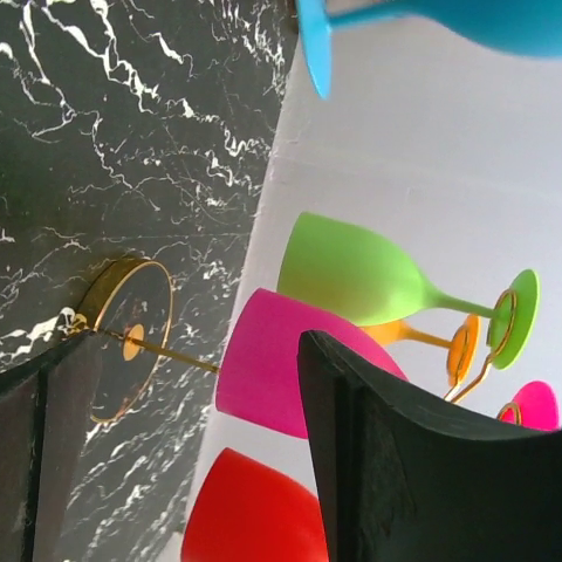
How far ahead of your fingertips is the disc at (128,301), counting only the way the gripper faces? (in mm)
162 millimeters
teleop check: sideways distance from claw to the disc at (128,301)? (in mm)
72 millimeters to the left
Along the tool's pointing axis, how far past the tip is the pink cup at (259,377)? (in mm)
39 millimeters
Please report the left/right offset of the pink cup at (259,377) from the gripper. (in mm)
28 millimeters to the right
